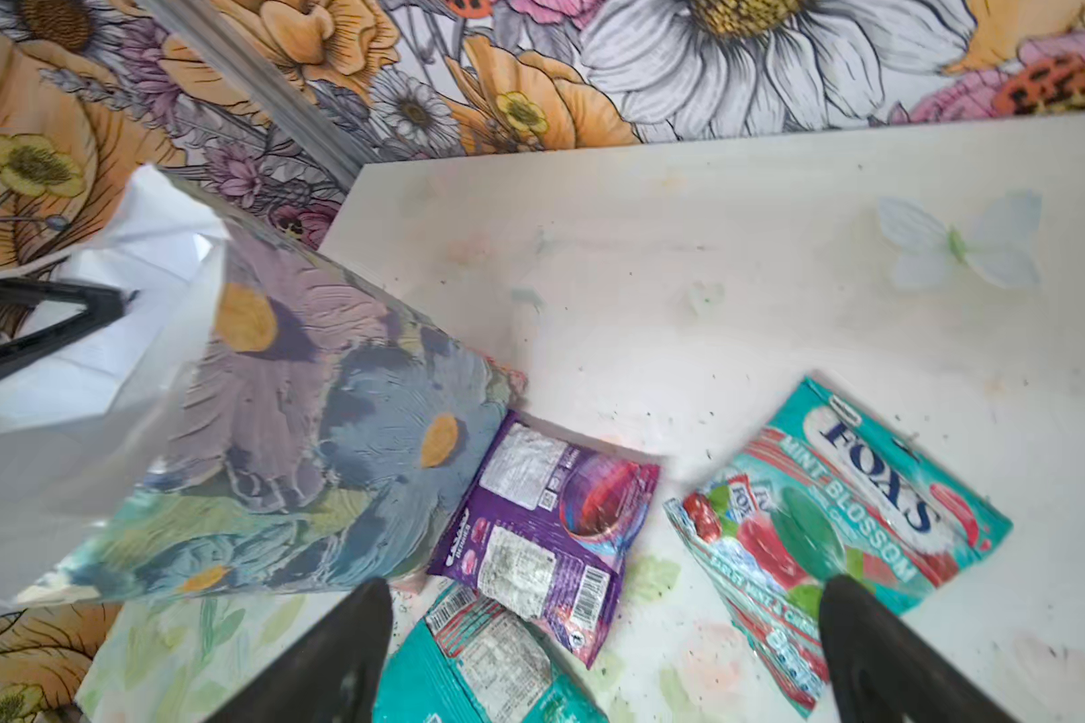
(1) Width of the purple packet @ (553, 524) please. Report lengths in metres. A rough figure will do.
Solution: Just about 0.14 m.
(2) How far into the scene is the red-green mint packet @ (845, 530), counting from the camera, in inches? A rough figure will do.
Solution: Somewhere near 11 in.
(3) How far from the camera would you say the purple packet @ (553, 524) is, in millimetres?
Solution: The purple packet @ (553, 524) sits about 336 mm away.
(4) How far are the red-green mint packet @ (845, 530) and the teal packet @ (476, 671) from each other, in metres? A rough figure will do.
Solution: Estimated: 0.26 m.
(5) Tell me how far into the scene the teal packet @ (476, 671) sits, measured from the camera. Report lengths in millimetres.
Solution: That's 314 mm.
